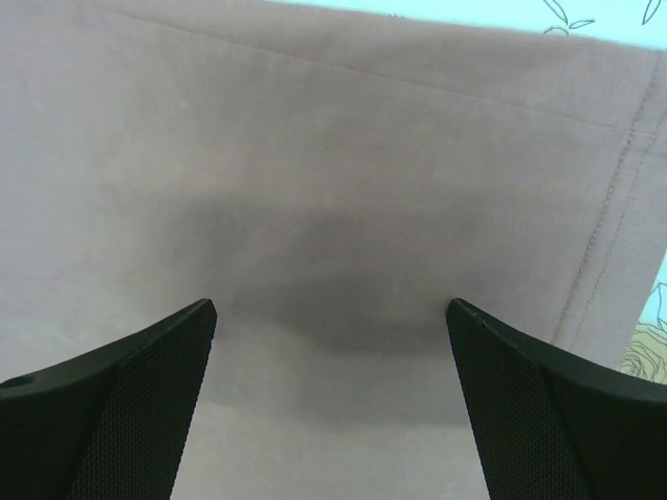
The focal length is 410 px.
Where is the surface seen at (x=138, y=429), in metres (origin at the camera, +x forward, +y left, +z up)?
(0.091, 0.044, -0.039)

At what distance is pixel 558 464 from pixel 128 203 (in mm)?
156

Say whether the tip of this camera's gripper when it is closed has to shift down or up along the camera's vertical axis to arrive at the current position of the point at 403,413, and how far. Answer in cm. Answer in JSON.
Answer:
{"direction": "down", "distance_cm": 4.6}

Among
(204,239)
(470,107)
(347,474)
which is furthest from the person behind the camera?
(347,474)

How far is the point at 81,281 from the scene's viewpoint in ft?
0.550

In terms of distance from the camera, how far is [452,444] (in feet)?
0.559

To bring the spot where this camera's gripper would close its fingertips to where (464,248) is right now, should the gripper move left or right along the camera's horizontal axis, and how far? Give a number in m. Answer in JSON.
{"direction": "right", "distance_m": 0.048}

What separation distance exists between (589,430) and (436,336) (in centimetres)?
9.2

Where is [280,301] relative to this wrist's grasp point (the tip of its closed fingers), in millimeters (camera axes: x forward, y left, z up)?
(11, 19, 1)

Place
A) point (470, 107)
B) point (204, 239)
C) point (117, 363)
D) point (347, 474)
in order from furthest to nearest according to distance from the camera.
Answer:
point (347, 474)
point (204, 239)
point (470, 107)
point (117, 363)

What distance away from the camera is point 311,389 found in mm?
170

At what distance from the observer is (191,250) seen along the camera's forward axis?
0.159 m

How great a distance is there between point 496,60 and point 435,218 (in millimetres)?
54

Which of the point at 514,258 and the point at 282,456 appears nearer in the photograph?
the point at 514,258

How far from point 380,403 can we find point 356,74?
12.6 cm

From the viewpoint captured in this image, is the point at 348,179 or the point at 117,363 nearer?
the point at 117,363

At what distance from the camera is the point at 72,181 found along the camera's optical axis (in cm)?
15.6

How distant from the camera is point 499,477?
0.334ft

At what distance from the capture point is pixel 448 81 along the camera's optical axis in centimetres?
13.3

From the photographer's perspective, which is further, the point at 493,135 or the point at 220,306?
the point at 220,306

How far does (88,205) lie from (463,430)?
0.175m

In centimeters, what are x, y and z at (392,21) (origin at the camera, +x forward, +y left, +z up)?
(13.0, -1.9, 7.4)

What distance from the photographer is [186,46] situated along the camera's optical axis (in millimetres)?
138

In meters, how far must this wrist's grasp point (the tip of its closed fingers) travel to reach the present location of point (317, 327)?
0.017

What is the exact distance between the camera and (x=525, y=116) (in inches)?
5.24

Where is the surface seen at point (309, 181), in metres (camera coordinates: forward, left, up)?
(0.146, 0.009, 0.026)

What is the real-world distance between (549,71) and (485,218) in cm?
5.0
